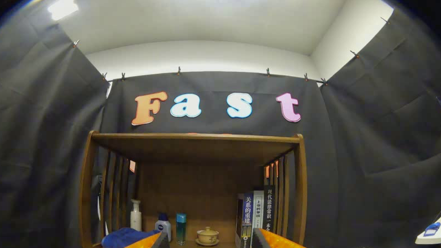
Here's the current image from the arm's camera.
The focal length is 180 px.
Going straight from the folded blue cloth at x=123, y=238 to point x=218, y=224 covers 38.7 centimeters.
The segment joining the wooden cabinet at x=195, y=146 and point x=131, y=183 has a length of 37.8 centimeters.
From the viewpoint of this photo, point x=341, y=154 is 122.6 centimeters away.
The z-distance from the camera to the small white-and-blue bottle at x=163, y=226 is 53.4 centimeters.
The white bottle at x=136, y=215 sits 53.8 centimeters from the camera.
